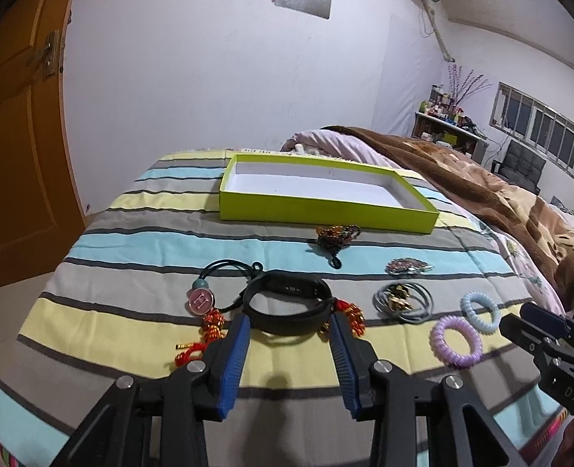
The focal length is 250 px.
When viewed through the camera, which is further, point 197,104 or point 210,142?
point 210,142

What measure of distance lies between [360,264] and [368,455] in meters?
0.172

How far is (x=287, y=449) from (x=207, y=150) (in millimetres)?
514

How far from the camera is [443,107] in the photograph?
1977 mm

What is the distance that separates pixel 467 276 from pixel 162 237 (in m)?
0.345

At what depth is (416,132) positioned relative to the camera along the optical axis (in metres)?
2.122

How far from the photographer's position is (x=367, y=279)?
21.4 centimetres

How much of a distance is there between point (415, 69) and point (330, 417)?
2.578 metres

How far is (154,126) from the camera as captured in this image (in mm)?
1022

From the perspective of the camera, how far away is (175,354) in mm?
133

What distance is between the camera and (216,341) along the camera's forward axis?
3.57 inches

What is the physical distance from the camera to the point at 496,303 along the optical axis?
0.196 meters

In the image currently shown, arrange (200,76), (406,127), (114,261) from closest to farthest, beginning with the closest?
(114,261) → (200,76) → (406,127)

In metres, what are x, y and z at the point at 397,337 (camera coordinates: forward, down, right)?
(0.162, 0.078, 0.085)

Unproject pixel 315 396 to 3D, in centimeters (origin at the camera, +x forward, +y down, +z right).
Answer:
(12.2, 9.5, 1.7)

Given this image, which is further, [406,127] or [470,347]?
[406,127]

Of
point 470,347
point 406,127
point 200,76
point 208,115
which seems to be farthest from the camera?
point 406,127

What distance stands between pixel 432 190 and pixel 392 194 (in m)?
0.144

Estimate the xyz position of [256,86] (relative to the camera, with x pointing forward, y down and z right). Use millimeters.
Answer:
(1195, -821, -168)

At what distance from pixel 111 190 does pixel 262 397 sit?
4.394ft

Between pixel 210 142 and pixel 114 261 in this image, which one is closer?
pixel 114 261

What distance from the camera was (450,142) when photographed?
1971 millimetres

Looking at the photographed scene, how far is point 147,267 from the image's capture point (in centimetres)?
19.4
